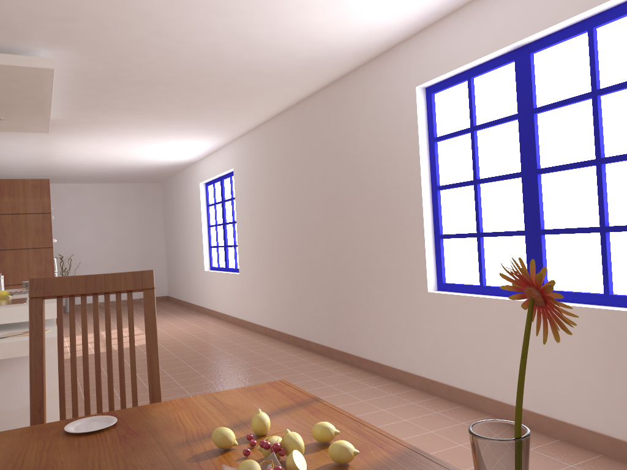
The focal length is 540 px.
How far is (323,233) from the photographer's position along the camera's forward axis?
16.8 feet

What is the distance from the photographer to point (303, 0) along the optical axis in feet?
10.3

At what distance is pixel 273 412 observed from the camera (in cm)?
123

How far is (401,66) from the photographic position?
3922 millimetres

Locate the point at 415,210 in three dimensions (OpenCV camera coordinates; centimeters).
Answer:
(72, -17, 386)

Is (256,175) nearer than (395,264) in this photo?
No

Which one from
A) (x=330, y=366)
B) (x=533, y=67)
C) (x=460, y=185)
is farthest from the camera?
(x=330, y=366)

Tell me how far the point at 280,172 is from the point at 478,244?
2.96 meters

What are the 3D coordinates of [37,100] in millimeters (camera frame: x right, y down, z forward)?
(-2215, -1077, 4351)

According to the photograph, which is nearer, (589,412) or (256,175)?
(589,412)

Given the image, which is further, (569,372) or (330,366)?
(330,366)

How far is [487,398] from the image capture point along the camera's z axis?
3299 millimetres

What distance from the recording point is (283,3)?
10.3 ft

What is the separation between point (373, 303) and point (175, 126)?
3293 mm

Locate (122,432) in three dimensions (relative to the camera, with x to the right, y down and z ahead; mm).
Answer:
(-402, 418, 1145)

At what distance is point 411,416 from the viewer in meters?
3.34

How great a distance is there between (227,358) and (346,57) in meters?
3.04

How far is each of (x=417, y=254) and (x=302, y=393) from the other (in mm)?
2627

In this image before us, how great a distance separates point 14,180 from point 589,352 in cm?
601

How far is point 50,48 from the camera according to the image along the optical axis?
363 centimetres

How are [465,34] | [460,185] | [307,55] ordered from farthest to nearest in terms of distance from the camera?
[307,55] → [460,185] → [465,34]

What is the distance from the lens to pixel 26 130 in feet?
17.5

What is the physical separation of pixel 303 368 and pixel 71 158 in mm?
5179
